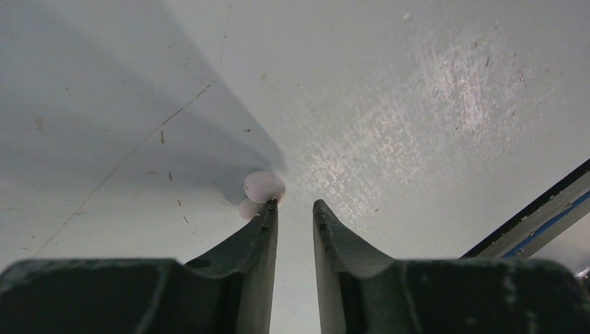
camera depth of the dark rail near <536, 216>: 0.333 m
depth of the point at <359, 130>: 0.159 m
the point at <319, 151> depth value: 0.156 m
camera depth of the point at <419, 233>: 0.251 m
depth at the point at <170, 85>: 0.109 m
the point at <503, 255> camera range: 0.357 m
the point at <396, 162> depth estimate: 0.186 m
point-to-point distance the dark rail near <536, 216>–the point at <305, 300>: 0.284 m
